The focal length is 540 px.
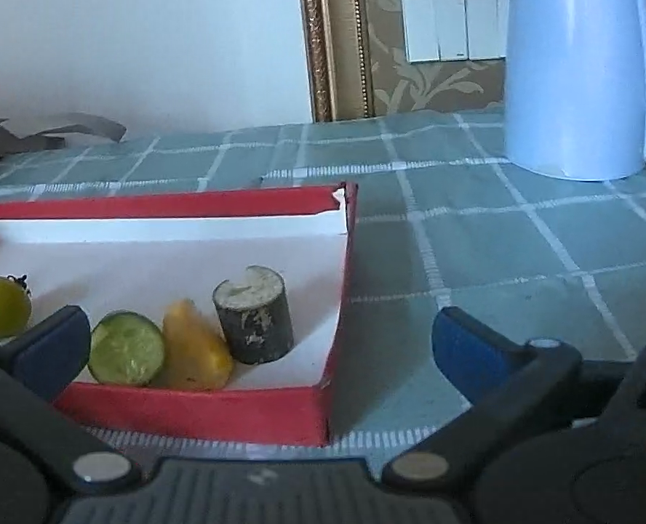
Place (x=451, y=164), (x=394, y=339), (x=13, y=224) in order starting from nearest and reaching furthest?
1. (x=394, y=339)
2. (x=13, y=224)
3. (x=451, y=164)

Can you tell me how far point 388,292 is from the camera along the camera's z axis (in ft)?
1.045

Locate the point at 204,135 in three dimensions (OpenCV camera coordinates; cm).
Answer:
(-14.4, -15.3, 63.8)

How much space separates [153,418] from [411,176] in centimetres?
32.9

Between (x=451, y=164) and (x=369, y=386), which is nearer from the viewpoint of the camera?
(x=369, y=386)

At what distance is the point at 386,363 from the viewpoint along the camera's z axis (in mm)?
263

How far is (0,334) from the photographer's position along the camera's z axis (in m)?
0.275

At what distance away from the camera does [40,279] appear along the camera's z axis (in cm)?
34.4

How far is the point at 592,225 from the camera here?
36.2 centimetres

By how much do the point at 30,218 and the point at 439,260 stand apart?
1.032 feet

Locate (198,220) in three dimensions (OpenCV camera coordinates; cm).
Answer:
(-8.8, -2.9, 37.6)

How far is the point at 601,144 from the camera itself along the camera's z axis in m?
0.420

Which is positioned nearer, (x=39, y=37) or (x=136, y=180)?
(x=136, y=180)

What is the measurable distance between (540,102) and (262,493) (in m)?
0.460

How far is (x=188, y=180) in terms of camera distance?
1.665ft

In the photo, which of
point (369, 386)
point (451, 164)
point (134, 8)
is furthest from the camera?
point (134, 8)

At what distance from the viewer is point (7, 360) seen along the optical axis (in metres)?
0.091

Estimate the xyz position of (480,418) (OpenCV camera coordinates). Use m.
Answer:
(0.022, 0.023, 0.072)

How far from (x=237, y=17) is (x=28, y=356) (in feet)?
2.452

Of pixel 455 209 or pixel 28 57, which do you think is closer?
pixel 455 209

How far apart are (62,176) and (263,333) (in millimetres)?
413

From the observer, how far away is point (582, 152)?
0.427 meters

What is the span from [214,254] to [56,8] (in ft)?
2.063
